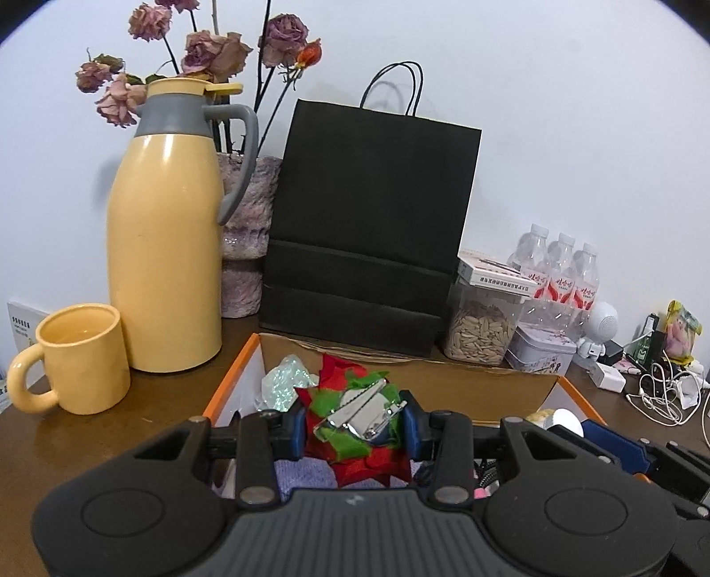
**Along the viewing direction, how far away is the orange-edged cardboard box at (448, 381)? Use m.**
0.312

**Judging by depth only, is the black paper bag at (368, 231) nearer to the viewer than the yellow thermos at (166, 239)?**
nope

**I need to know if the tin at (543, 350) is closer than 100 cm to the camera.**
yep

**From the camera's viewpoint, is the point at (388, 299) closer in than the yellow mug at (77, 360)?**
nope

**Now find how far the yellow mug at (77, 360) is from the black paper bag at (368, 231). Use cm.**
36.5

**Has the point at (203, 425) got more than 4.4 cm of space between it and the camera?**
yep

